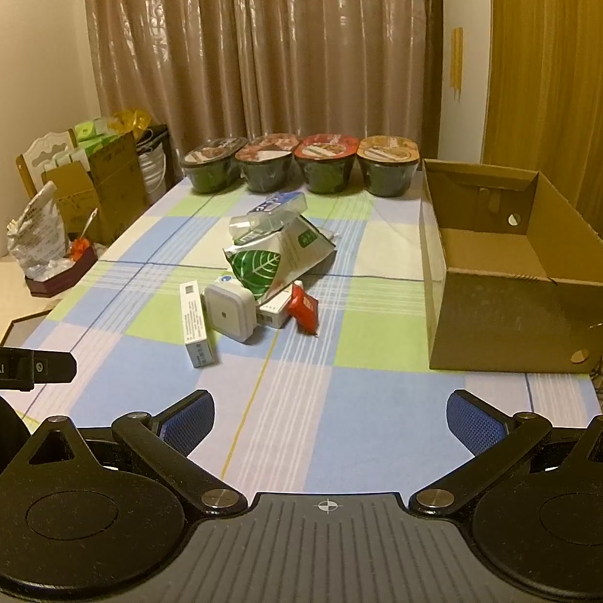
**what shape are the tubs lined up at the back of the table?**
they're round and bowl-shaped, narrowing towards the bottom.

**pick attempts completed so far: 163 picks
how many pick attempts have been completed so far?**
163 picks

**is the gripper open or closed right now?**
it's open

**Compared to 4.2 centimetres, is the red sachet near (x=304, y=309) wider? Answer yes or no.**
Yes

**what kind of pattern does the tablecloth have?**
it has a plaid pattern of checks and stripes in pastel colours.

